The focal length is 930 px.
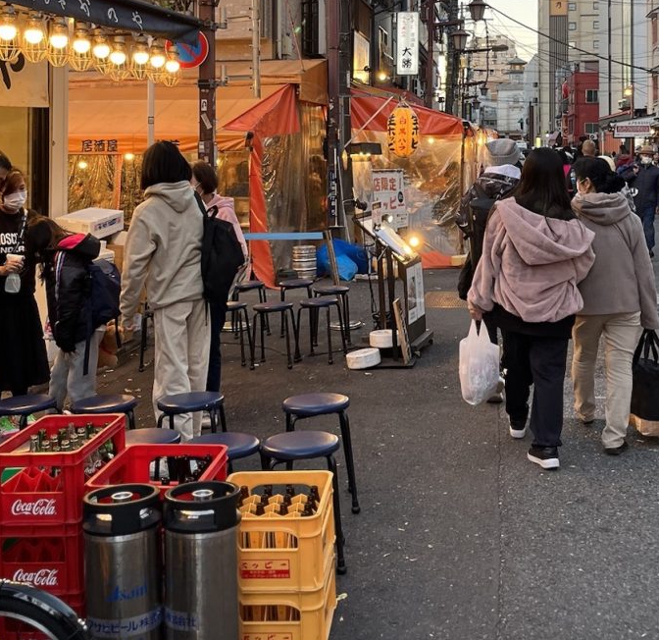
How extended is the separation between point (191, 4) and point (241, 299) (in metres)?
7.58

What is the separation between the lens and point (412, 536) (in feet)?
16.3

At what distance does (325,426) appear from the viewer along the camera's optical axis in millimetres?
7305

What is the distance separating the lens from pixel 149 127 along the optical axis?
1097cm

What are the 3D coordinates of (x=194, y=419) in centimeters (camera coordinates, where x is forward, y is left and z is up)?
(627, 90, -66)

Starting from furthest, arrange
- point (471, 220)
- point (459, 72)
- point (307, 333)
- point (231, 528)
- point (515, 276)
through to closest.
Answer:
point (459, 72)
point (307, 333)
point (471, 220)
point (515, 276)
point (231, 528)

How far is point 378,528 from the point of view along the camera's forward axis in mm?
5100

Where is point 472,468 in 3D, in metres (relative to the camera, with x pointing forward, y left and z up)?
(6.06, -0.93, -0.96)

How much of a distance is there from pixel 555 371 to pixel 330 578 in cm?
244

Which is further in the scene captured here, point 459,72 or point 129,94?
point 459,72

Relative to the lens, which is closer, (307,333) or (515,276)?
(515,276)

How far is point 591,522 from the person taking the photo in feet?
16.6

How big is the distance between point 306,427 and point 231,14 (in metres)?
13.3

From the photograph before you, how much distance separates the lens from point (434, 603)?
4.19 meters

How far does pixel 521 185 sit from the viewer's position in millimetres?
5764

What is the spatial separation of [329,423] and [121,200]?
906 cm

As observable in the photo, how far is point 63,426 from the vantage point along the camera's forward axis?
4370 millimetres

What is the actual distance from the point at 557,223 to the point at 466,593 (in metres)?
2.41

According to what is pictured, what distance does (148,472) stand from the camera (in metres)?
4.18

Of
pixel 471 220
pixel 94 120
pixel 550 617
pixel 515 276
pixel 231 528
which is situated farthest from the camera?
pixel 94 120

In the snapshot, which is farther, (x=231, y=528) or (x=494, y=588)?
(x=494, y=588)

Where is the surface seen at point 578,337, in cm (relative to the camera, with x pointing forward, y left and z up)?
(649, -174, -12)

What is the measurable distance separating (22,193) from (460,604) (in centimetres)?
429
